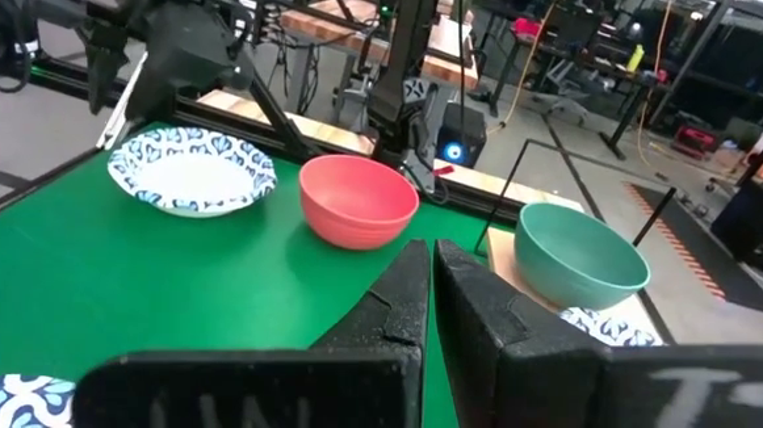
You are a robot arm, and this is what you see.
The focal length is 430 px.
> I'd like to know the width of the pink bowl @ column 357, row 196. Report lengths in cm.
14.5cm or so.
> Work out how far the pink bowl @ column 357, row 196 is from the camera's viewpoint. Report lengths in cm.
Roughly 58.6cm.
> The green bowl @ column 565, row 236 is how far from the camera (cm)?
It's about 53.3cm away.
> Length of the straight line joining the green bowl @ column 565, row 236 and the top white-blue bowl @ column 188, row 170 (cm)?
I get 49.5cm.
